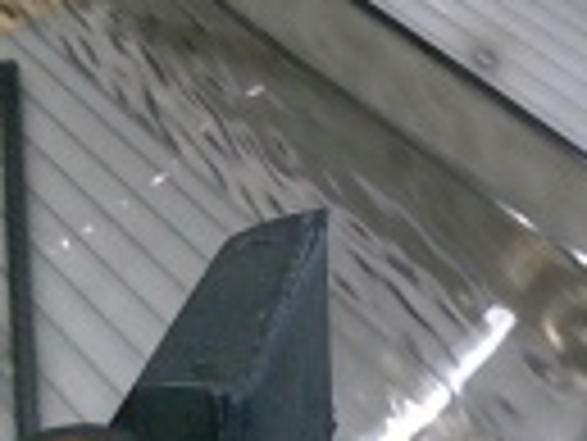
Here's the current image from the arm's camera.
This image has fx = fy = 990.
How far does the thin black chopstick at (15, 247) lie from the point of view of this shot?
=> approx. 28.0 centimeters
How much distance separates the camera from the spot at (352, 402)?
=> approx. 24.5 centimeters
Give me the depth of the spot at (116, 156).
=> approx. 30.1 centimeters
How far does the spot at (152, 129) lie from the point of view of this shot?
=> approx. 30.3 centimeters
distance camera the spot at (329, 165)
=> approx. 23.3 centimeters
The thin black chopstick at (15, 247) from the spot at (97, 356), distance?
=> approx. 4.3 centimeters
